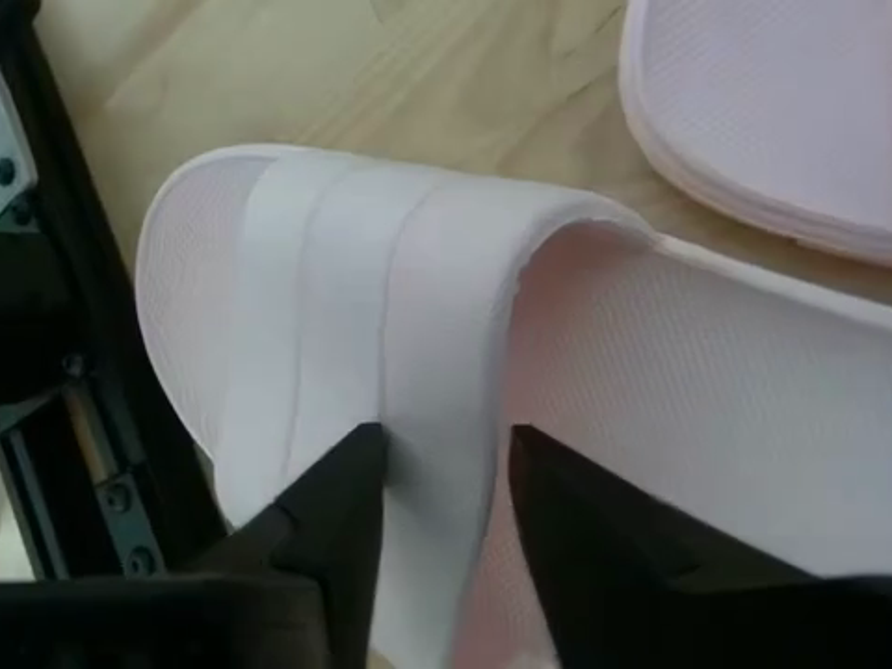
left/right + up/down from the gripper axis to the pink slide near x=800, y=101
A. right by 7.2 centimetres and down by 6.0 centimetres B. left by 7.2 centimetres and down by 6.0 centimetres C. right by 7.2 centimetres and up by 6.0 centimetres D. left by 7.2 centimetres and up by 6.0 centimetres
C. right by 7.2 centimetres and up by 6.0 centimetres
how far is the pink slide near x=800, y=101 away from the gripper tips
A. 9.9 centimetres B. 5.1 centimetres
A. 9.9 centimetres
